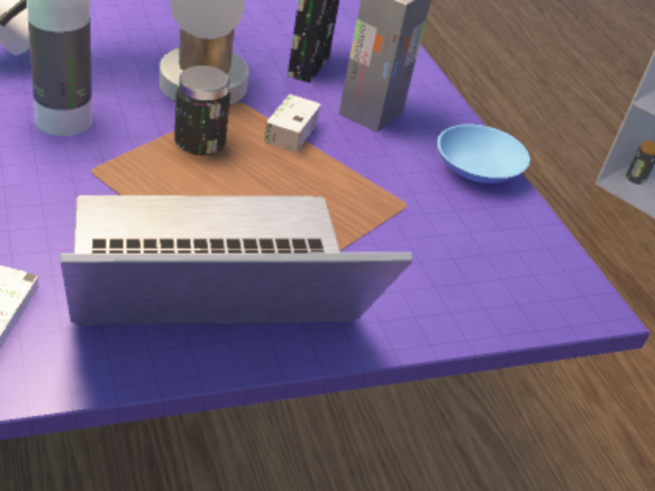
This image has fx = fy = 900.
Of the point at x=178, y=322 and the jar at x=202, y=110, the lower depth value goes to the point at x=178, y=322.
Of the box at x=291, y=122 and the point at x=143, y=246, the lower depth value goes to the point at x=143, y=246.
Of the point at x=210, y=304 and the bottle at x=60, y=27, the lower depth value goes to the point at x=210, y=304.
